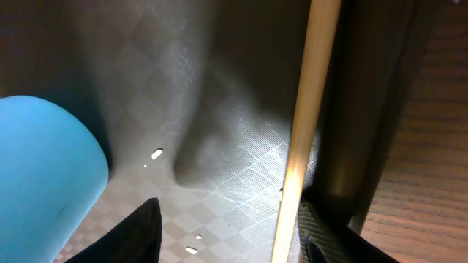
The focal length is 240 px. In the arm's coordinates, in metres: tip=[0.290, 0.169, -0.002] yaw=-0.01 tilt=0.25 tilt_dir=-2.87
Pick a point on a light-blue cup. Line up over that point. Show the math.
Light-blue cup: at (54, 170)
Going straight down, the gripper lands at: (236, 200)
Offset right in the image: about -0.062 m
Offset up in the image: about 0.022 m
Image right, in the arm's axes = (cos(yaw), sin(yaw)) = (cos(-0.01), sin(-0.01)) = (1.000, -0.010)
Image up, in the arm's axes = (-sin(yaw), cos(yaw)) = (0.010, 1.000)
Move = offset right * image right + offset up * image up = -0.062 * (1.000, -0.010) + 0.022 * (0.010, 1.000) = (-0.062, 0.023) m
Goal = tip + move = (0.290, 0.169) + (-0.062, 0.023) = (0.228, 0.192) m
Distance to move = sqrt((-0.062)^2 + 0.023^2) = 0.066 m
Lined up to begin with (within 0.02 m)? 0.066 >= 0.02, so no
